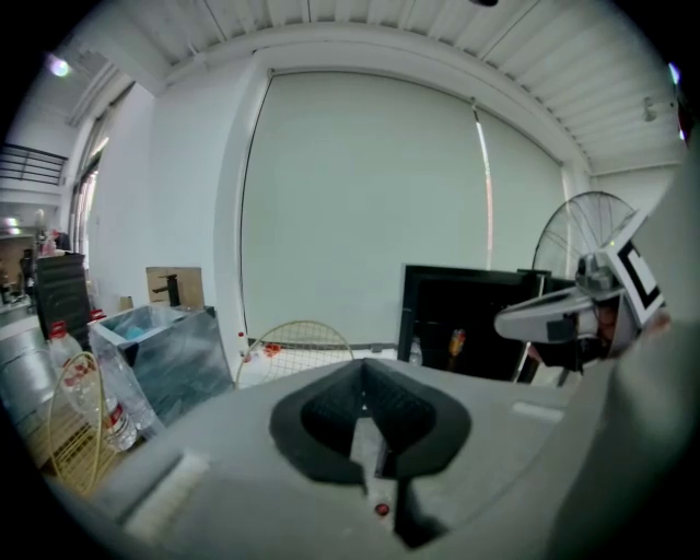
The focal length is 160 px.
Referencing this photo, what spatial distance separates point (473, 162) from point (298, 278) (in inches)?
58.28

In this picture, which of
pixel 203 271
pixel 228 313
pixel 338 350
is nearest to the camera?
pixel 203 271

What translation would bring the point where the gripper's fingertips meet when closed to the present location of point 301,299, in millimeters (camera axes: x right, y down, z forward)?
(-351, 83, 864)

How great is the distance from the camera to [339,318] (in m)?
1.017

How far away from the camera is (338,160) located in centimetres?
87.0

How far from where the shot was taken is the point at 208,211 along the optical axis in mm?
647

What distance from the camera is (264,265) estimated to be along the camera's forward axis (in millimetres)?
924

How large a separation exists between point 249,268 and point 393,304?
0.931m

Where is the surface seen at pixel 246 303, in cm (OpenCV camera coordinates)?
(-71.7, 17.3, 94.5)

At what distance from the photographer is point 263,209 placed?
0.878 meters

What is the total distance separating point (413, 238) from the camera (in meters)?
0.971

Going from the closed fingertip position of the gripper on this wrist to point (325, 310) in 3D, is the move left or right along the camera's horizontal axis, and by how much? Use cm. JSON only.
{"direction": "left", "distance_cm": 20.6}

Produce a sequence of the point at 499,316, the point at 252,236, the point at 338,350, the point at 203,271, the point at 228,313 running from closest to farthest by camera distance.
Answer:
the point at 499,316, the point at 203,271, the point at 228,313, the point at 252,236, the point at 338,350

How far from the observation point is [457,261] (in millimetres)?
1014

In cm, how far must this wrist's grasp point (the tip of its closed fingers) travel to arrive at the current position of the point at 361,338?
100.9

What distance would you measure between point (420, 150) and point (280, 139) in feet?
2.993

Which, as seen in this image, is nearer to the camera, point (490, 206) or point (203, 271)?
point (203, 271)

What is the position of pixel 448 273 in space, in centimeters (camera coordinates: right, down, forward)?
(21.1, -0.7, 35.3)

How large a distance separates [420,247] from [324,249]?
0.587 m

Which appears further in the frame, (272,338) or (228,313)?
(272,338)

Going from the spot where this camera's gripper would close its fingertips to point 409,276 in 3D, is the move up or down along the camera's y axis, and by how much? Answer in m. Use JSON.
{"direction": "up", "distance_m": 0.055}

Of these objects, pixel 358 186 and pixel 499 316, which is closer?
pixel 499 316

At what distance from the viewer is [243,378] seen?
74.0cm

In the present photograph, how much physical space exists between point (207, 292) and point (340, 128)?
124.1 centimetres

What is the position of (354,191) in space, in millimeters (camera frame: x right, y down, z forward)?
(-15, -500, 906)

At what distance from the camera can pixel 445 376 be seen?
0.067 meters

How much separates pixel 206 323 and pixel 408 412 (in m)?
0.933
